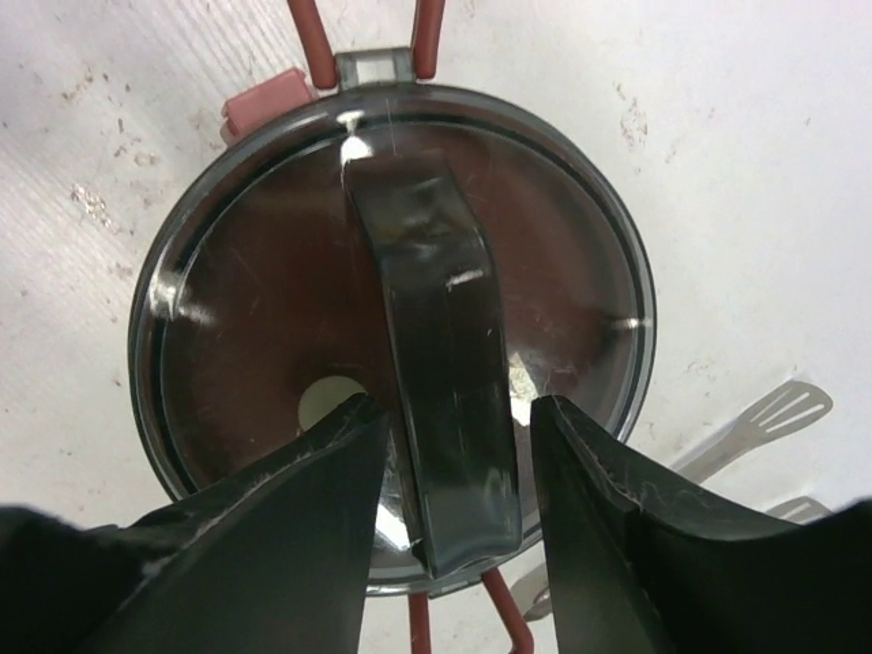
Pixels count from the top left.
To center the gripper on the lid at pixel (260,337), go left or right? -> Hmm, left.
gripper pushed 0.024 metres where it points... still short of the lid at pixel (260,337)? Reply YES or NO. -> NO.
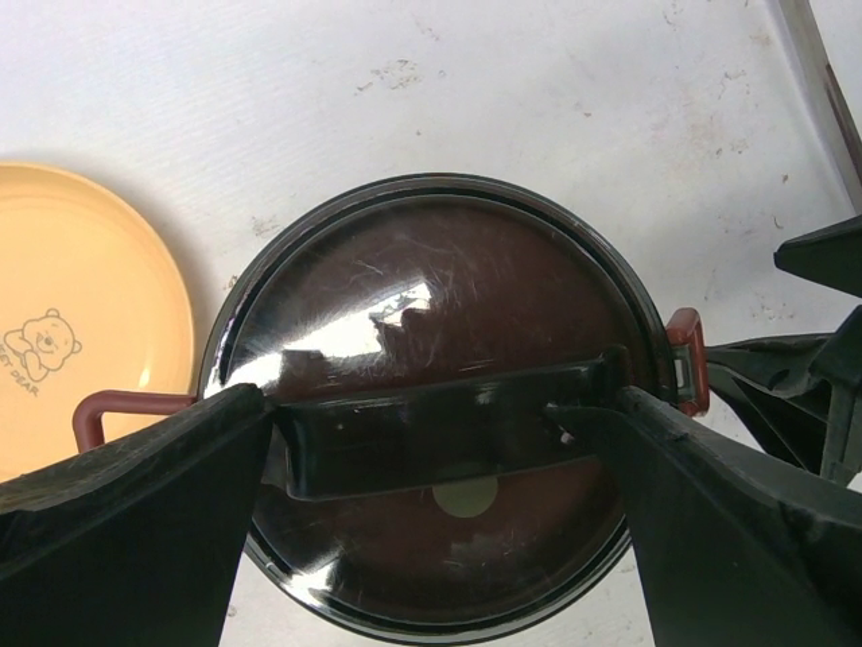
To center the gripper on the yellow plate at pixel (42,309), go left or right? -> Hmm, left.
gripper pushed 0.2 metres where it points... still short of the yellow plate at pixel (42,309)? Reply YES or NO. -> NO.
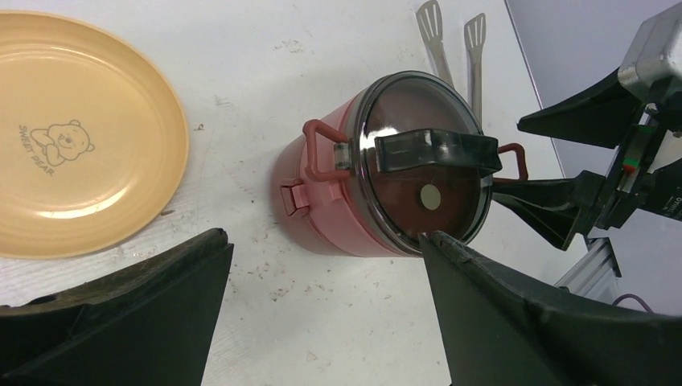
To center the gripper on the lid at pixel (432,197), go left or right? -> Hmm, right.
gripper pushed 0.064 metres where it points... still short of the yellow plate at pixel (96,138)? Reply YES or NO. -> YES.
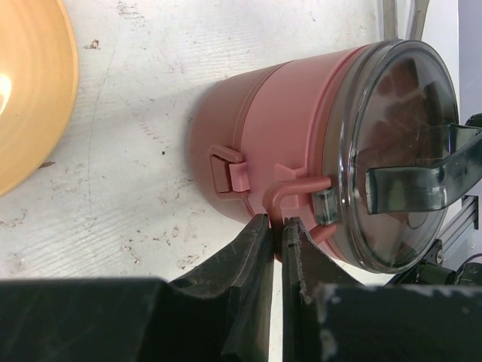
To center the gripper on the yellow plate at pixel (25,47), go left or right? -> Hmm, left.
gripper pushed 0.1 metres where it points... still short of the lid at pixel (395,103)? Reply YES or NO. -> NO.
